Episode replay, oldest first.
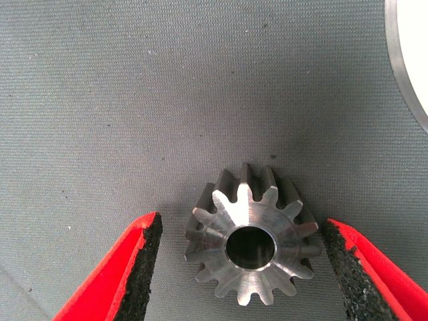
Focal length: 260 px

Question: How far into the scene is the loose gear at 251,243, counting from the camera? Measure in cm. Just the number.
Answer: 8.5

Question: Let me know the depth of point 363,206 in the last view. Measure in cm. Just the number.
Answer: 9.7

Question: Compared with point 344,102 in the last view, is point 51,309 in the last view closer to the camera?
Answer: No.

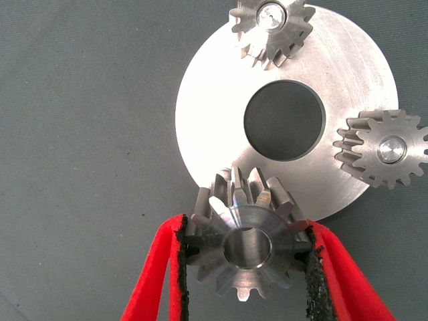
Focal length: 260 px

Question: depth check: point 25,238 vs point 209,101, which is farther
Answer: point 25,238

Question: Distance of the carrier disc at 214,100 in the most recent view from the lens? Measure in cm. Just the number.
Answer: 15.7

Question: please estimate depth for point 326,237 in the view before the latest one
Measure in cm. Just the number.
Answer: 9.5

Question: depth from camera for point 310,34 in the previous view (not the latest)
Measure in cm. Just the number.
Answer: 8.4

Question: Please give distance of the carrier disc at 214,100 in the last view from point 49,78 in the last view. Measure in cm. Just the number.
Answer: 11.0

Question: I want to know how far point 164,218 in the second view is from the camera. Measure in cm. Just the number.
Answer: 18.0

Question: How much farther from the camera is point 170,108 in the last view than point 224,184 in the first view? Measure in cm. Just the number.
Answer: 8.1

